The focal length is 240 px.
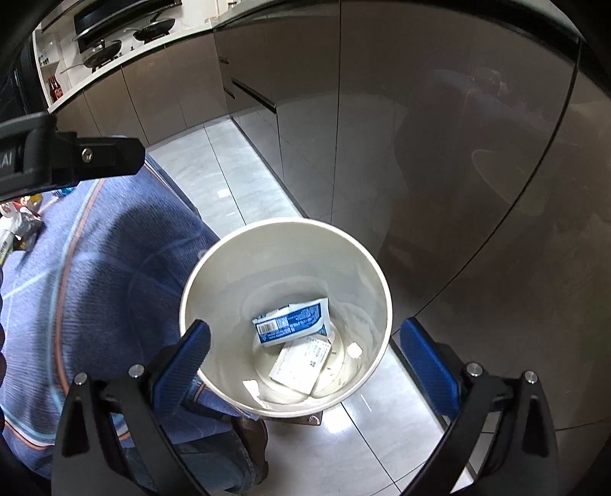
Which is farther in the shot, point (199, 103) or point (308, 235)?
point (199, 103)

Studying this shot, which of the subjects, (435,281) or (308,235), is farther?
(435,281)

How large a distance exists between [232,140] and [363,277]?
4.303 ft

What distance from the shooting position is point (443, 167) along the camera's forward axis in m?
0.232

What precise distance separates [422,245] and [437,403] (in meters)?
0.303

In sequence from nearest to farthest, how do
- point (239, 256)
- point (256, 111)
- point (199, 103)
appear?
point (239, 256)
point (256, 111)
point (199, 103)

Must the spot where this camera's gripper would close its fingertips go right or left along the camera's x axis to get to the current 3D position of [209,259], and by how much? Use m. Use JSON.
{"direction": "left", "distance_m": 0.096}

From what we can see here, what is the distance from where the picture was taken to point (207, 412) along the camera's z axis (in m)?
0.335

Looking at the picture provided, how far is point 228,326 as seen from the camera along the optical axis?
0.964 ft

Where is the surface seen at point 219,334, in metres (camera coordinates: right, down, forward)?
(-0.107, 0.100, 0.265)

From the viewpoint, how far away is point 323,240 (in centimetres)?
25.1

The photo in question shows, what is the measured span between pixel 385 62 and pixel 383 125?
0.097 meters

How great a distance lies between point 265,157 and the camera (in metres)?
0.978

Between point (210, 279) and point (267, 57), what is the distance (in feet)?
2.084

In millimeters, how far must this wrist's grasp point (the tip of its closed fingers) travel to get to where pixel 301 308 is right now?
226

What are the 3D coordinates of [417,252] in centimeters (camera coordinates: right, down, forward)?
(17.8, -0.1, 34.9)

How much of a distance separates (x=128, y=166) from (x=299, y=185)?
68.6cm

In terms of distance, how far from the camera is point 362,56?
0.794ft

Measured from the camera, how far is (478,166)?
18.6cm

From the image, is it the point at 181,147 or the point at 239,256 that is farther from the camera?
the point at 181,147

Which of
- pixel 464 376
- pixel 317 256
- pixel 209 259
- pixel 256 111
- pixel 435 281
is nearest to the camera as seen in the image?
pixel 464 376

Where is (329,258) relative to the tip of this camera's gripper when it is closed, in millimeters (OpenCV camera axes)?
(25, -30, 143)

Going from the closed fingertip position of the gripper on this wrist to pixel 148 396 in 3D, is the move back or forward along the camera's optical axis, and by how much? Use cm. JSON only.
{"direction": "back", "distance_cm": 7.7}

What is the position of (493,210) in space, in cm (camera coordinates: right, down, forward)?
(19.9, -4.5, 19.1)

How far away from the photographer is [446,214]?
261 mm

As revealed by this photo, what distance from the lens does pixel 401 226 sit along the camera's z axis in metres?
0.365

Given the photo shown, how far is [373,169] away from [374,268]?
22.7 cm
